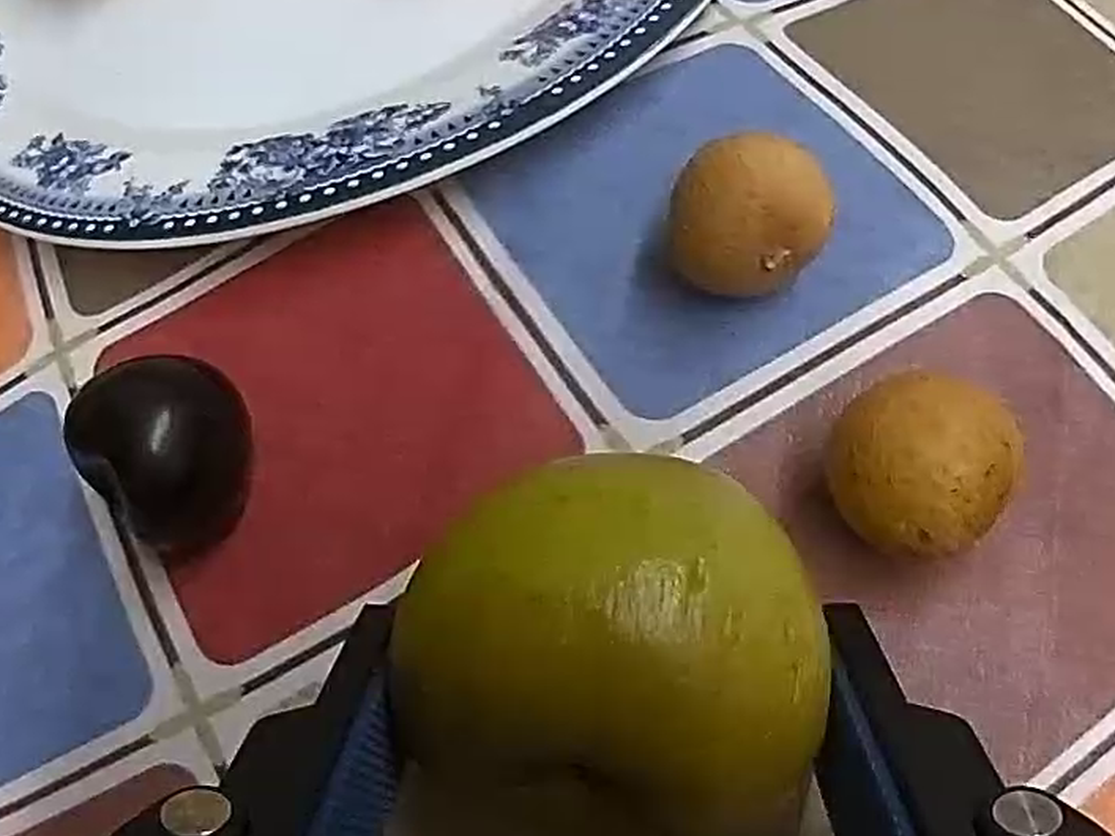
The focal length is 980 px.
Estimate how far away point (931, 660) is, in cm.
13.0
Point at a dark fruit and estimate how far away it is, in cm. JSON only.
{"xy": [161, 429], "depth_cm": 12.7}
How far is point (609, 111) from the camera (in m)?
0.184
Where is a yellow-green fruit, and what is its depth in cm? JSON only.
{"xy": [607, 644], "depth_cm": 8.9}
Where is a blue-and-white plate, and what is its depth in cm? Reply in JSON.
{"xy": [300, 60], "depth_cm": 19.3}
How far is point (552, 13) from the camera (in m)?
0.188
